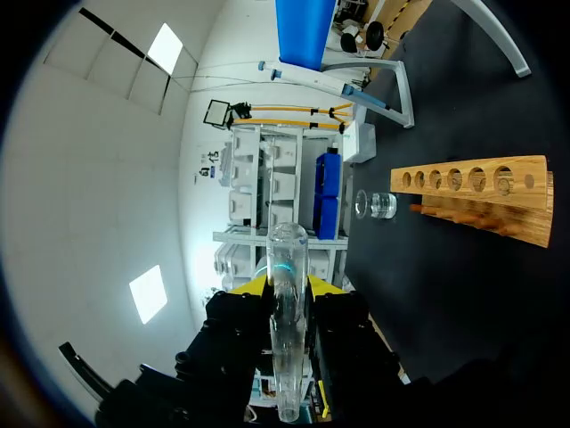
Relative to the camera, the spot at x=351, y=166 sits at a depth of 84.4 in.
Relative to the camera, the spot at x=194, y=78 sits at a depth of 85.7 in.
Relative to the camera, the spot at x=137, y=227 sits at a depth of 62.1 in.
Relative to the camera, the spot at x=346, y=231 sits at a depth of 82.5 in.
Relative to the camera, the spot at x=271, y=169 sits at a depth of 70.0 in.
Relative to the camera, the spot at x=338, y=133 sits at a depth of 70.3 in.
